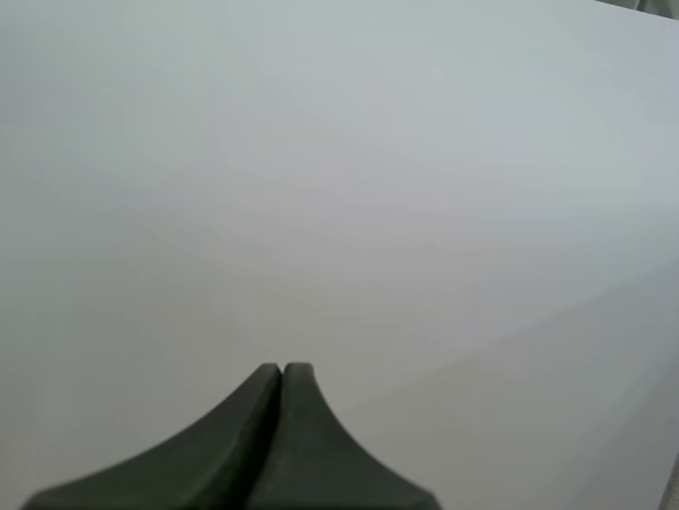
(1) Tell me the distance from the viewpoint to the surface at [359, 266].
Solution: Around 42.6 centimetres.
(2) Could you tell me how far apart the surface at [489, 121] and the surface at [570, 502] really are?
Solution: Around 40.6 centimetres.
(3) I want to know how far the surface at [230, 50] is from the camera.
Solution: Around 39.0 centimetres.
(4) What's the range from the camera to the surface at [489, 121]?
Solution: Around 41.0 centimetres.
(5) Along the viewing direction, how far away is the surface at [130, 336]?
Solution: Around 43.0 centimetres.
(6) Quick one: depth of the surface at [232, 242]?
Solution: Around 41.7 centimetres.
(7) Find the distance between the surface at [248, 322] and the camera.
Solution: Around 43.1 centimetres.
